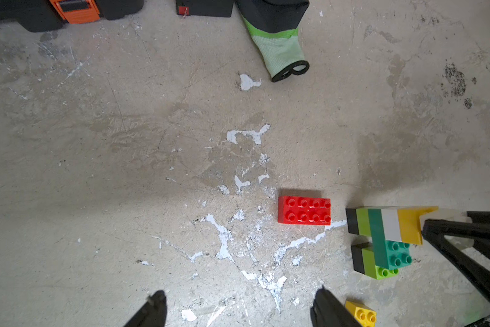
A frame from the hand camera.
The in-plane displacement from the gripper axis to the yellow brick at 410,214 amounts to 163 mm right and 32 mm down.
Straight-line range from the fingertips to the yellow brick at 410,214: 200 mm.
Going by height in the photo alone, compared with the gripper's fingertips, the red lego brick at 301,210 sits higher.
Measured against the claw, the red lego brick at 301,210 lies right.
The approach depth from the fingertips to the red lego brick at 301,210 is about 154 mm.
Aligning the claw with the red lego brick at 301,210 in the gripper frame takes 69 mm right and 58 mm down.
